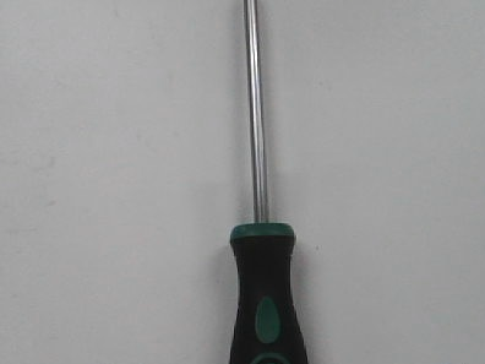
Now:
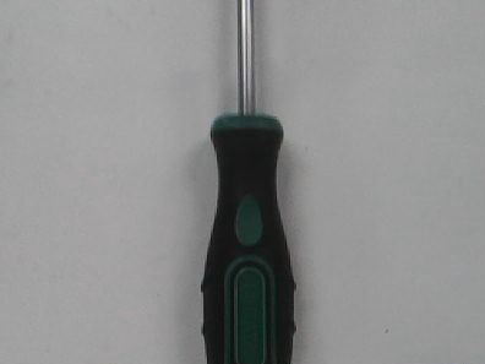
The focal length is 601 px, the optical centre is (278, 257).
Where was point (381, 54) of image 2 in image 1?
[382, 163]
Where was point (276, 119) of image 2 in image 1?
[288, 225]
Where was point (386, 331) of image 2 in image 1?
out of view
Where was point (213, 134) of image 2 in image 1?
[232, 241]
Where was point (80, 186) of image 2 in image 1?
[112, 294]
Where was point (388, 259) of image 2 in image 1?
[401, 349]
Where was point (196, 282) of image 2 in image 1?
out of view
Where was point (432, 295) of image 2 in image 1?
out of view
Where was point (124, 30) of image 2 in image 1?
[151, 154]
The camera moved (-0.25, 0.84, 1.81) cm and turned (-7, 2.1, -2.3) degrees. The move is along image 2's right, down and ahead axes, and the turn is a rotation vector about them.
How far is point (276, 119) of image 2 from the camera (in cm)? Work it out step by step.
In image 1: (288, 225)
Lens distortion: small
With the camera's turn undone = (288, 225) rotated by (7, -2.1, 2.3) degrees = (269, 151)
Parallax in y = 151 - 119 = 32 px
Pixels from centre = 151 - 257 = -106 px
Depth = (focal length * move down - pixels from centre * move ahead) / parallax = (601 * 0.84 - (-106) * 1.81) / 32 = (504.84 - (-191.86)) / 32 = 696.7 / 32 = 21.8 cm
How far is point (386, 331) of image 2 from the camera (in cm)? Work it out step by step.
In image 1: out of view, so can't triangulate
Depth by eye ≈ 24.2 cm
